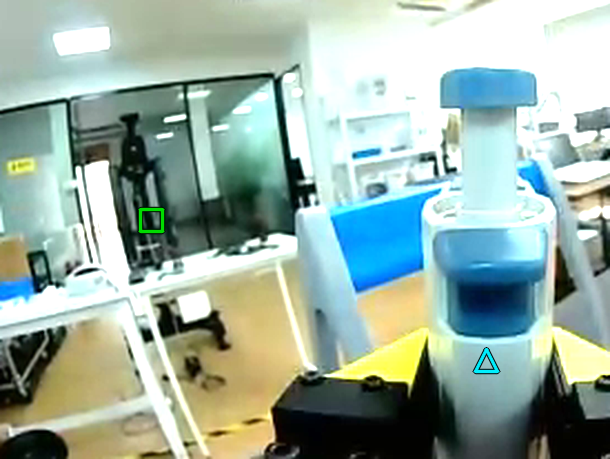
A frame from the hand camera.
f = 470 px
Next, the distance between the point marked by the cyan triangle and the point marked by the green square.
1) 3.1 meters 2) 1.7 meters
1
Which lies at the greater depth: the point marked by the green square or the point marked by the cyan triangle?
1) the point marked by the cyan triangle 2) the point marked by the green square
2
